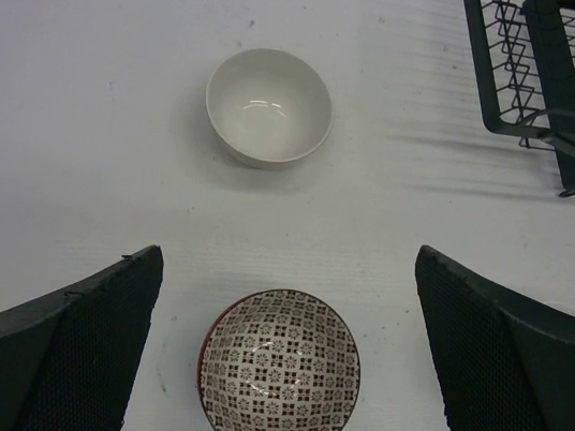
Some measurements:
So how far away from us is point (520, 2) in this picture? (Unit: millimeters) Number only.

546

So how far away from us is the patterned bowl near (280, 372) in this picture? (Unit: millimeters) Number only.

347

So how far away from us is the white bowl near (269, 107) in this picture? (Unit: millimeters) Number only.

439

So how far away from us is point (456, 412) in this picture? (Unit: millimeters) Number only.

109

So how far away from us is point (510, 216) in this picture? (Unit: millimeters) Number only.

465

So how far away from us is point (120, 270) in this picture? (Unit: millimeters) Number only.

122

